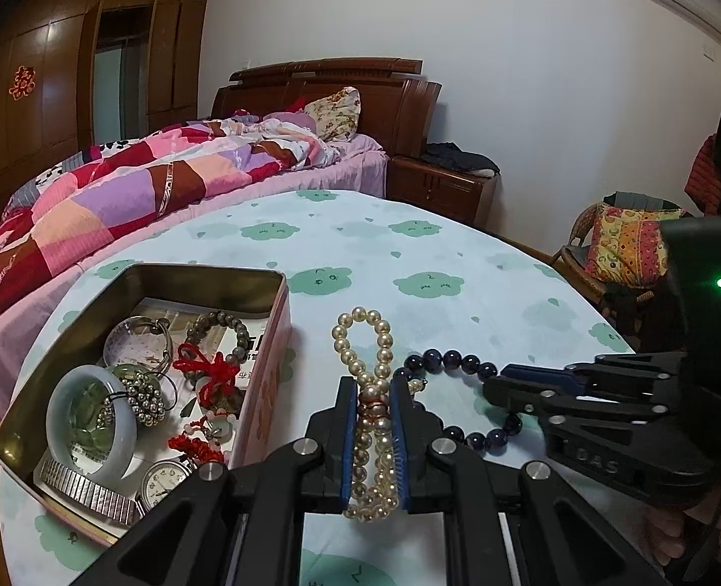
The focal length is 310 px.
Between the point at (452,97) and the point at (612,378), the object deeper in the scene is the point at (452,97).
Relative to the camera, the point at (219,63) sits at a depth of 227.8 cm.
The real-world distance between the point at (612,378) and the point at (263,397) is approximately 19.5 cm.
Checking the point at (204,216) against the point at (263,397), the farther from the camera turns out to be the point at (204,216).
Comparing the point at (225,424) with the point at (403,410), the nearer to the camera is the point at (403,410).
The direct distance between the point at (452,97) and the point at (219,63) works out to 242.6 cm.
